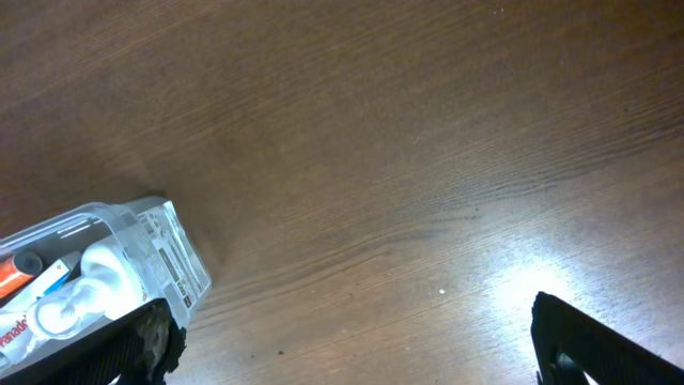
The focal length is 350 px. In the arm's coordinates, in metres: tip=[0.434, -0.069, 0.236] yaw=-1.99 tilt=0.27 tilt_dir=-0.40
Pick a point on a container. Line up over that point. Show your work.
Container: at (172, 251)
Where the gripper would land: (341, 186)
Gap right in the image: about -0.148 m
Gap up in the image: about -0.054 m
Image right, in the arm's axes = (cos(yaw), sin(yaw)) = (cos(-1.99), sin(-1.99)) = (-0.407, -0.913)
Image up, in the arm's axes = (-sin(yaw), cos(yaw)) = (0.913, -0.407)
Move = gap right * image right + gap up * image up = -0.148 * (-0.407, -0.913) + (-0.054) * (0.913, -0.407) = (0.011, 0.157) m
Target = tip + move = (0.434, -0.069) + (0.011, 0.157) = (0.445, 0.088) m
Length of the move = sqrt(0.011^2 + 0.157^2) = 0.157 m
Lined up to begin with (within 0.02 m)? 0.157 >= 0.02, so no
